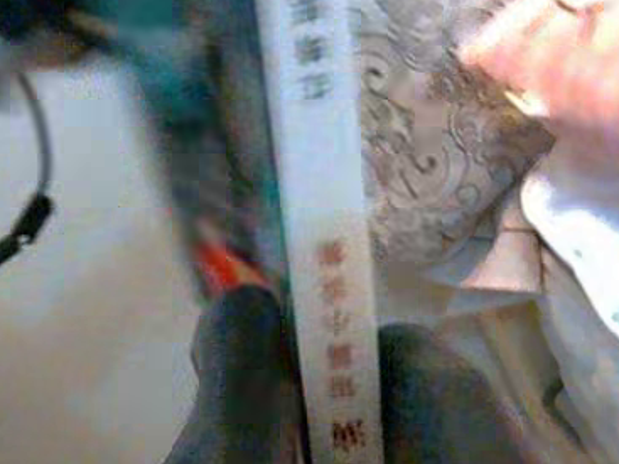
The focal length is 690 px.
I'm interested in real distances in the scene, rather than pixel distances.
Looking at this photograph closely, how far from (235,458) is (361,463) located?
24 millimetres

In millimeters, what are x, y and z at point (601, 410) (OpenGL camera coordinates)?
(208, -128, -486)

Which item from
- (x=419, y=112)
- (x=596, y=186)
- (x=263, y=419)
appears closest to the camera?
(x=263, y=419)

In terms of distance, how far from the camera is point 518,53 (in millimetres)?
447

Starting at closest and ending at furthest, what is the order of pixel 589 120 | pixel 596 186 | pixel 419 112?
pixel 589 120
pixel 596 186
pixel 419 112

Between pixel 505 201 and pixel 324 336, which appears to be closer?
pixel 324 336

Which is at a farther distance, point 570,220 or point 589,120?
point 570,220

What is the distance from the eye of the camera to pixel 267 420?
67 mm

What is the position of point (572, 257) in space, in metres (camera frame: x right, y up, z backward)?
(0.175, -0.017, -0.460)

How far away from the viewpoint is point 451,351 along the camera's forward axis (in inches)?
3.20

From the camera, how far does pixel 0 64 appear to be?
0.240m

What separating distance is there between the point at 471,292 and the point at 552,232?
134 millimetres

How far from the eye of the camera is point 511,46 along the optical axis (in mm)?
455

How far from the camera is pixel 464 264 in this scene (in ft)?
1.911

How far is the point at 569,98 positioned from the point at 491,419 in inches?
14.22

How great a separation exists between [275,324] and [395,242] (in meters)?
0.516

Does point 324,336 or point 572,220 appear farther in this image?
point 572,220

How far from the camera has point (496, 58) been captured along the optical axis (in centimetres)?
46.7

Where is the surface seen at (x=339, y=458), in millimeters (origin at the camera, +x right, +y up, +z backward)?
(4, -27, -80)

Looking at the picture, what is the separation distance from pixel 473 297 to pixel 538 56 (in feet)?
0.829

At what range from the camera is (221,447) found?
0.063 m

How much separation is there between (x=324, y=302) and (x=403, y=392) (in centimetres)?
1.3

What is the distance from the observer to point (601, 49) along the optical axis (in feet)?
1.251
